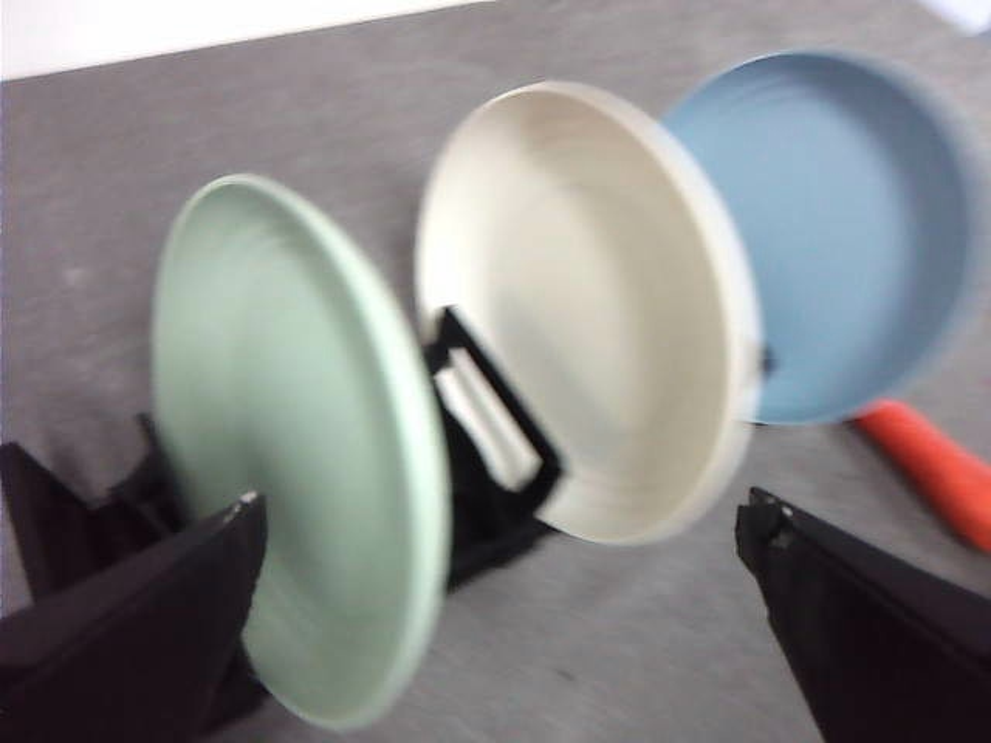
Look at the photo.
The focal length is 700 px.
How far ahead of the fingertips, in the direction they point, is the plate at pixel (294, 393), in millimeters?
138
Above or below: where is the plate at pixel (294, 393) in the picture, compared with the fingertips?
above
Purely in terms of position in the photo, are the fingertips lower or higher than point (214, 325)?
lower
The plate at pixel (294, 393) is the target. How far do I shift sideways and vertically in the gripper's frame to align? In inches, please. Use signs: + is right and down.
(-3.2, 1.3)
